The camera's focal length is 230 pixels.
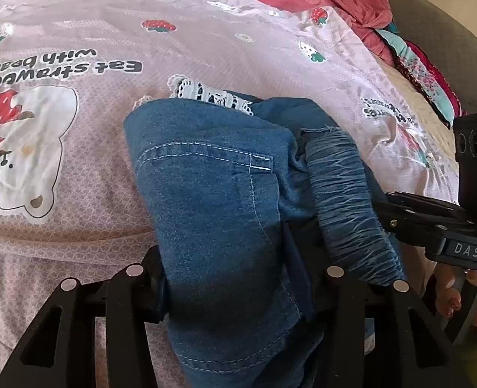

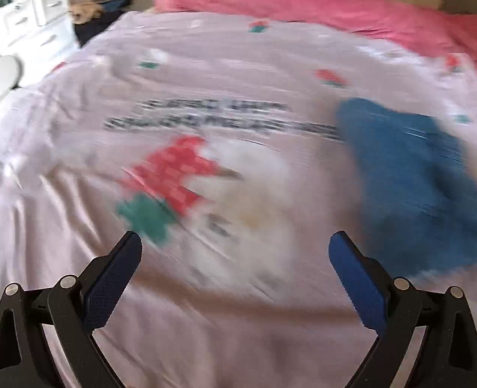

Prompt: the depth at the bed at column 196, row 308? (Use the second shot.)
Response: 13.9 cm.

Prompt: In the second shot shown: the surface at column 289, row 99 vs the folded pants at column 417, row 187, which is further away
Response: The surface at column 289, row 99.

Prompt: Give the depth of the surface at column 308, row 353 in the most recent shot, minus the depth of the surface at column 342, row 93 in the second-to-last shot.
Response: -21.1 cm.

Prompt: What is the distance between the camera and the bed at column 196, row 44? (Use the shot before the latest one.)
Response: 27.0 cm.

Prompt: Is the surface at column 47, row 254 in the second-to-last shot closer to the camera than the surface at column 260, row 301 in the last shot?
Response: Yep.

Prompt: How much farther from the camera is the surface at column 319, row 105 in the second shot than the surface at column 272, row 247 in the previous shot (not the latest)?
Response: 16.7 cm.

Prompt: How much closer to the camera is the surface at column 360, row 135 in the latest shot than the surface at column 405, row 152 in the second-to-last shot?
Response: 11.0 cm.

